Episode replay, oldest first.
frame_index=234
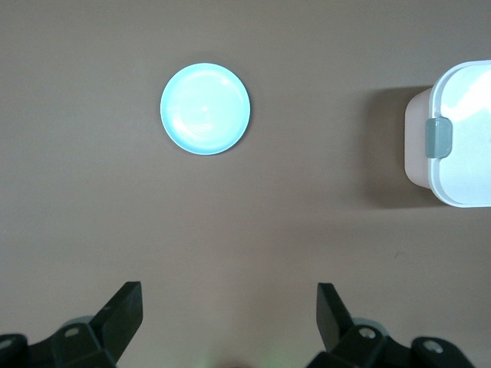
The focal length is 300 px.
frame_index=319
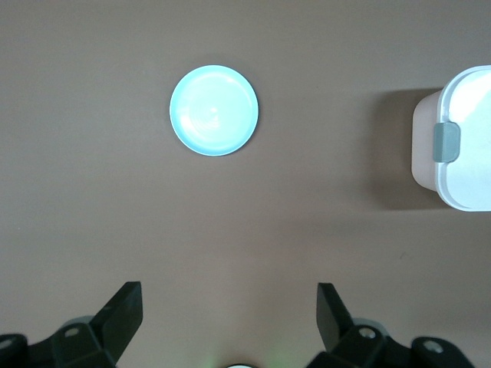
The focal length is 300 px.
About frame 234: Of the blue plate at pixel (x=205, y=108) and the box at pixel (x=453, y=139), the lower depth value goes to the box.
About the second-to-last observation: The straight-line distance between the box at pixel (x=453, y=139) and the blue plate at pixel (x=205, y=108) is 0.454 metres.
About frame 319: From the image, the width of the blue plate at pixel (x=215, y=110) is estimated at 0.186 metres.
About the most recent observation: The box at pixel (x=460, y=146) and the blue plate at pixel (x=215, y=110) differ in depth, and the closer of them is the box.
